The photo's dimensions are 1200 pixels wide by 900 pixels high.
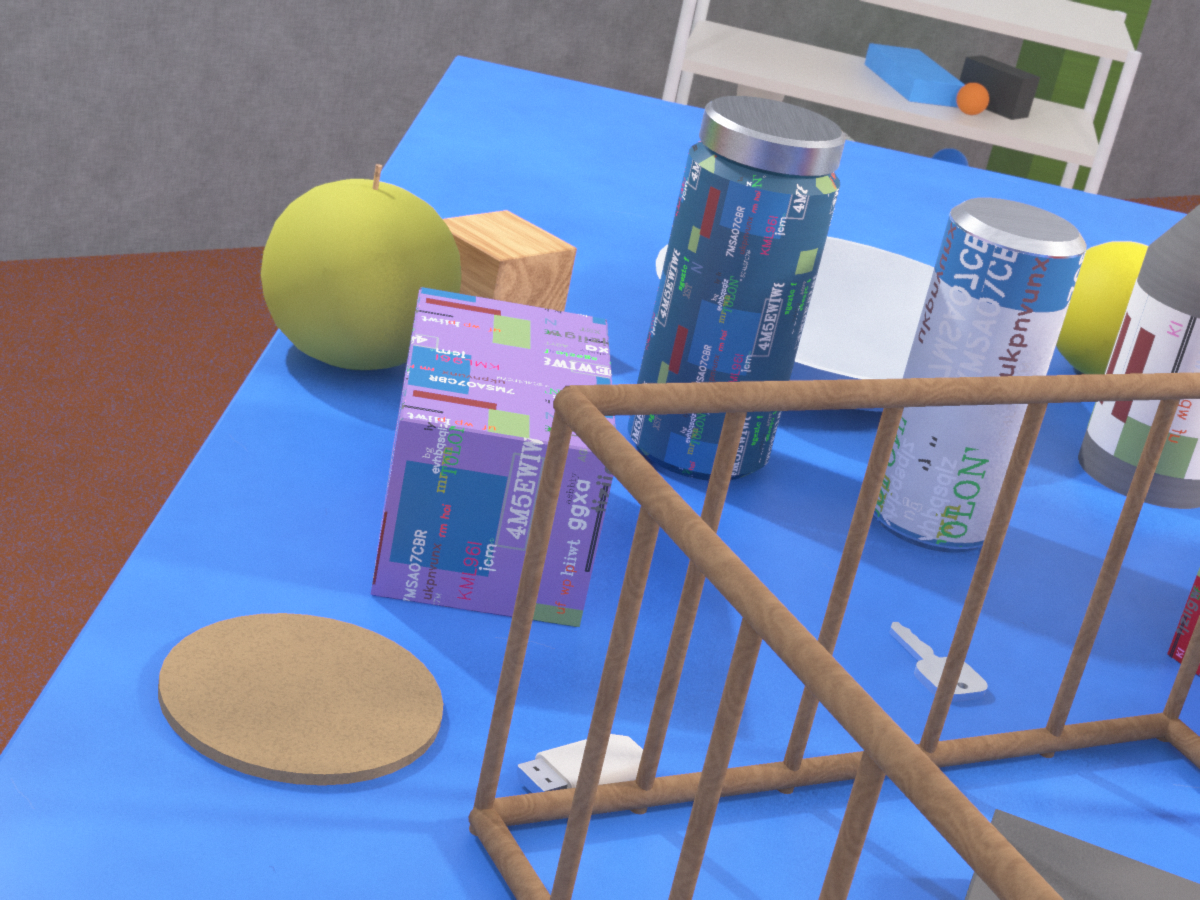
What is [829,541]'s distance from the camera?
77.9 cm

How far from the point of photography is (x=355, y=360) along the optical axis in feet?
2.660

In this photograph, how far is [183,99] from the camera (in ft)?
10.250

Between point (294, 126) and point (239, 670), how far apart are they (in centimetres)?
274.9

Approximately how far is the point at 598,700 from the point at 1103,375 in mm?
200

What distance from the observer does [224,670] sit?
610mm

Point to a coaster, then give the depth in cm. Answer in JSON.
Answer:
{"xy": [300, 699], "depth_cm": 60.4}

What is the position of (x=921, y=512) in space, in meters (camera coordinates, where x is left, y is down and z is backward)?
(-0.127, 0.025, -0.780)

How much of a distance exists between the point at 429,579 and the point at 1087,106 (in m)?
2.332

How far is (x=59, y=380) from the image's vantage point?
9.001 feet

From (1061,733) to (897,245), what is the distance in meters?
0.516

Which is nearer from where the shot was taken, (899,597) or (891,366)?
(899,597)

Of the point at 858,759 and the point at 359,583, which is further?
the point at 359,583

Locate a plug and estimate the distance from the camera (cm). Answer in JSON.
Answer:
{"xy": [567, 763], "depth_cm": 59.5}

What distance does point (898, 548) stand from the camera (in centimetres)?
78.5

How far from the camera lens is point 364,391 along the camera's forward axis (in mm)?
819

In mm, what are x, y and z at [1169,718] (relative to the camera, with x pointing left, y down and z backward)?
(-198, 93, -686)

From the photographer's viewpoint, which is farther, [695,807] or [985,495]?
[985,495]

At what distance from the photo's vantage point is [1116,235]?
123.7 cm
